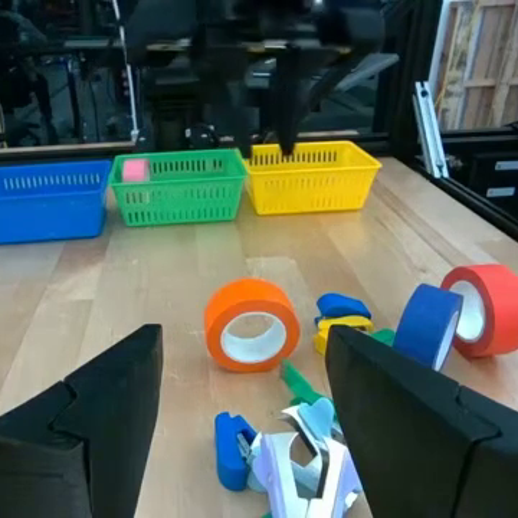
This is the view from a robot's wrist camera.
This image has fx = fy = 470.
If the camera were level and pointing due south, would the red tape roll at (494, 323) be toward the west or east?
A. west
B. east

A

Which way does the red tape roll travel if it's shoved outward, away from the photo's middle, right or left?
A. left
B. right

B

